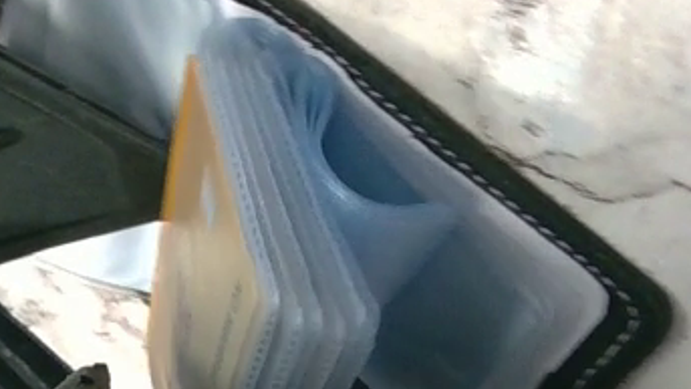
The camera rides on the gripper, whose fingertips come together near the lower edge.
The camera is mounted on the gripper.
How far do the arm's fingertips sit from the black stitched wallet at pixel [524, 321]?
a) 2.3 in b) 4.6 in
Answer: a) 2.3 in
